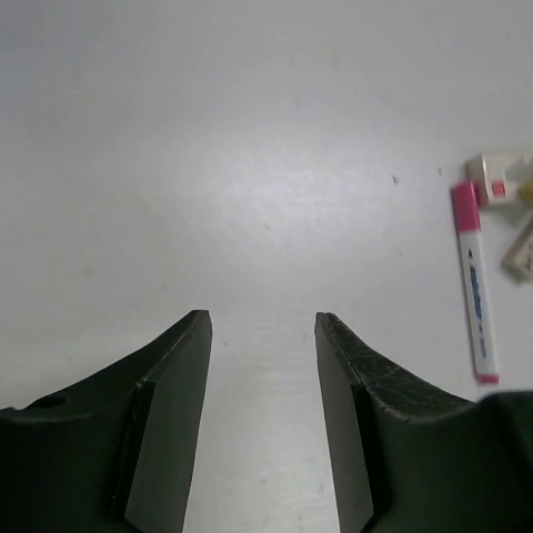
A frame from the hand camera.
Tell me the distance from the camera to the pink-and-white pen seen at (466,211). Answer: Approximately 25.9 cm.
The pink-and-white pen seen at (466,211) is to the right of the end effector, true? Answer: Yes.
